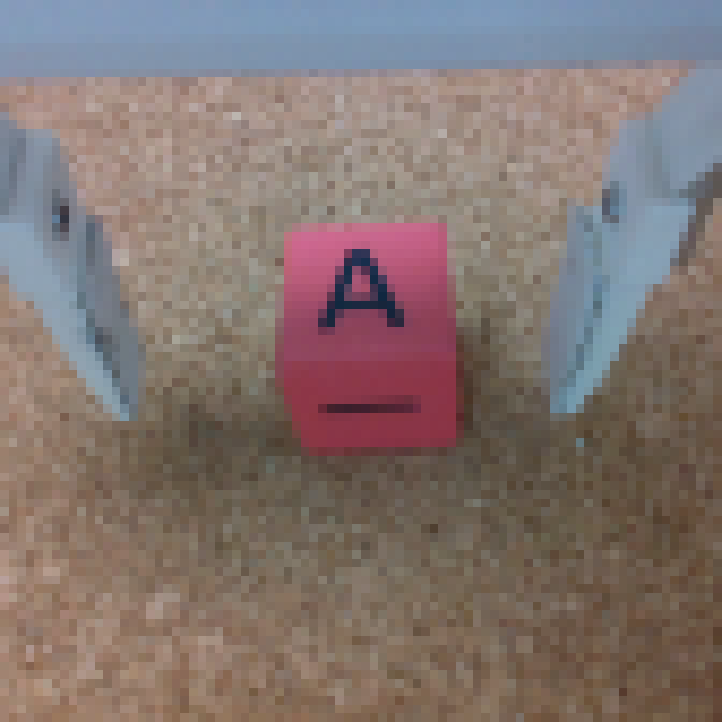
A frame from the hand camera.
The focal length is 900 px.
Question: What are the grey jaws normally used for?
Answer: Gripping and picking up objects.

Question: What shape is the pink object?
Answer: It is roughly a cube.

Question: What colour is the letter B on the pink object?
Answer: The letter is an A, not a B, and it is dark.

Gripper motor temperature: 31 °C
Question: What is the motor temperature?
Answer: The gripper motor temperature is 31 °C.

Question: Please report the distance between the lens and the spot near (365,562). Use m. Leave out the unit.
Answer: 0.180

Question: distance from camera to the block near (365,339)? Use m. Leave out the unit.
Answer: 0.165

